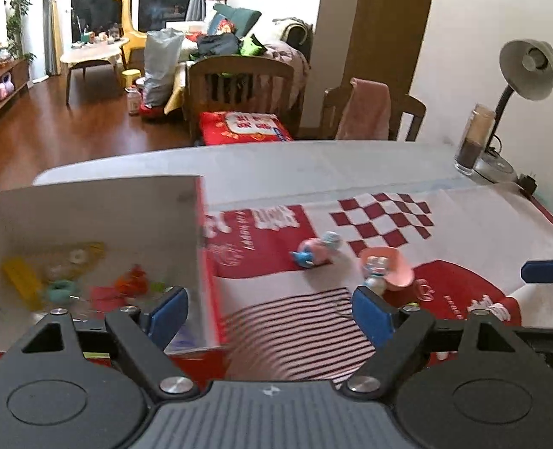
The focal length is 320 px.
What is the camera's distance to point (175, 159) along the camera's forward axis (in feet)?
1.838

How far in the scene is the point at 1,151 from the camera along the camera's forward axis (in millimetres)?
1796

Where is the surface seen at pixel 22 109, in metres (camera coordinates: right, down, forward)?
(-2.690, -1.206, 2.420)

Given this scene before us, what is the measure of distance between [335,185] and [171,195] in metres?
0.308

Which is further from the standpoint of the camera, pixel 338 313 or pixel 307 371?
pixel 338 313

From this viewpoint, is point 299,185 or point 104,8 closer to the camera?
point 299,185

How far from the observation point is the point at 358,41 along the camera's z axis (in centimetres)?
197.9

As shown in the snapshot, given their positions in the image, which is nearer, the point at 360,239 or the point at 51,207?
the point at 51,207

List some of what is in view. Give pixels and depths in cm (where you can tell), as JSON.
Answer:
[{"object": "red cardboard box", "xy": [206, 272], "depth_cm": 24.3}, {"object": "glass jar", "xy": [474, 140]}, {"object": "desk lamp", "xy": [525, 72], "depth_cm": 47.1}, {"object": "yellow block", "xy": [21, 280], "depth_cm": 27.7}, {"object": "pink fan toy", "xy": [389, 268], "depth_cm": 39.5}]

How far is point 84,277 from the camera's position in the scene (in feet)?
1.097

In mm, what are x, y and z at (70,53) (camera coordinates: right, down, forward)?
(-2178, -1799, 2494)

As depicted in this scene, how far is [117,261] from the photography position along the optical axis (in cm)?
36.2

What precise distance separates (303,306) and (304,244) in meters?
0.080

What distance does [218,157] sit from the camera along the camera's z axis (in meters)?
0.579

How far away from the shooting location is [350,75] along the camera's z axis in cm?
215.2

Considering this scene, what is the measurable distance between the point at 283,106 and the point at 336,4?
1.099 meters

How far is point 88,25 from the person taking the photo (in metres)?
3.275

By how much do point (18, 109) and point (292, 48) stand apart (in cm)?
292.5
